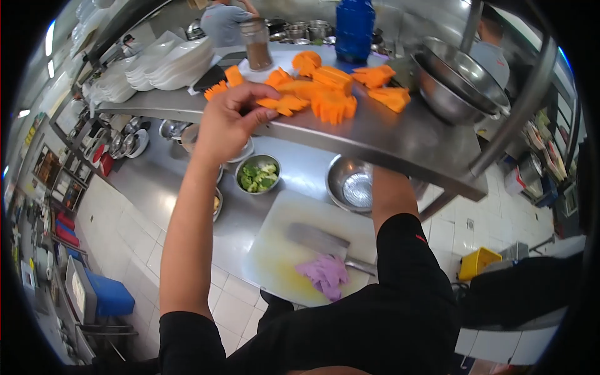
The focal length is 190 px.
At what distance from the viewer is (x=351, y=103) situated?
0.725ft

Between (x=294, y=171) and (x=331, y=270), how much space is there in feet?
1.395

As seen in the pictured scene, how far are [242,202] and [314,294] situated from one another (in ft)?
1.423

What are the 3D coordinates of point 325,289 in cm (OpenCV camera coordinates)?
(7.8, 29.8, 49.7)

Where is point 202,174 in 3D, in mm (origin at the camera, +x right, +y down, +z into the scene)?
(-118, -16, 215)

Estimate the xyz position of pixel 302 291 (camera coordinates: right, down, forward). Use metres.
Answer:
(0.011, 0.316, 0.523)

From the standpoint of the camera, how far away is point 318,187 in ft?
2.441

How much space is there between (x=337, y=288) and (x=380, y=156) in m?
0.426

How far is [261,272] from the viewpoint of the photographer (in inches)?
22.72

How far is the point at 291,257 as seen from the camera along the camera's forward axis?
57.3cm

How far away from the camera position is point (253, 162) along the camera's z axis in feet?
2.448

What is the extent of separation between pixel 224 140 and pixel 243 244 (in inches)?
20.03

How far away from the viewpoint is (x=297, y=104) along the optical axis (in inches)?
9.00

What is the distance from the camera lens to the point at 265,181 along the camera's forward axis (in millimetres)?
684

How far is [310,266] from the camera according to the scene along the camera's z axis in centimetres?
53.2

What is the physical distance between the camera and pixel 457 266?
3.926 ft
